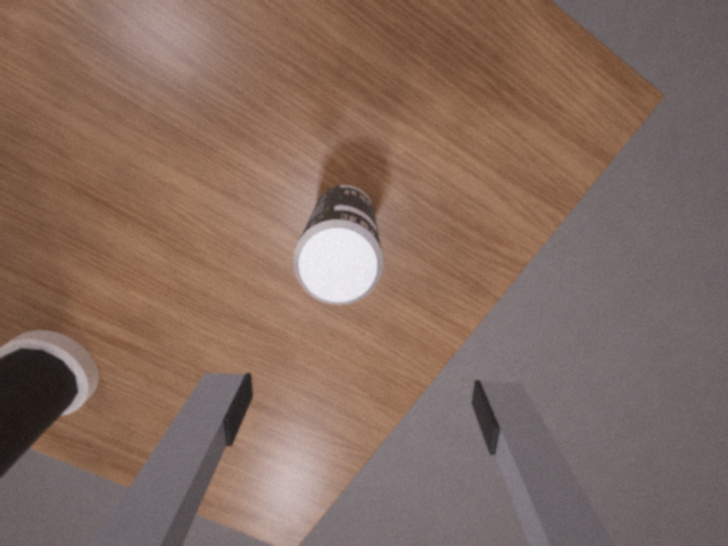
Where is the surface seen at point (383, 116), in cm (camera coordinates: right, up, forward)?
(1.6, 12.8, 33.1)

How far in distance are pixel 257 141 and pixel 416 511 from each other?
5.921 ft

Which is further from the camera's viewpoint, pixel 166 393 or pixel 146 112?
pixel 166 393

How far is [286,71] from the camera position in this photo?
31.8 centimetres

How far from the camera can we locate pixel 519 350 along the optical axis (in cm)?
144.1

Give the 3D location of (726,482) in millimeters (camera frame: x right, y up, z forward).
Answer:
(1511, -875, 1688)

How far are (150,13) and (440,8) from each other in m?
0.22

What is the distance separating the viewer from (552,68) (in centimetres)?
32.1

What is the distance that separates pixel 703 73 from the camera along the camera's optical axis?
3.702ft

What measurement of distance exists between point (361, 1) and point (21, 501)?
7.406 ft

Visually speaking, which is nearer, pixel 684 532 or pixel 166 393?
pixel 166 393

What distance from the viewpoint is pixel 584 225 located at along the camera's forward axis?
4.200ft

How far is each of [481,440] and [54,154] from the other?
1.63 metres

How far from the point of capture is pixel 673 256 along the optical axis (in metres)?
1.32

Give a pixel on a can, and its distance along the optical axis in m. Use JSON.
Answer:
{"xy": [339, 248], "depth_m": 0.231}

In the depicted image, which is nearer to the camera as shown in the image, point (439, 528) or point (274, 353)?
point (274, 353)

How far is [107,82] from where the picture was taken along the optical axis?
319mm

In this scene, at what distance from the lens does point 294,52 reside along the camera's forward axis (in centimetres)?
31.3
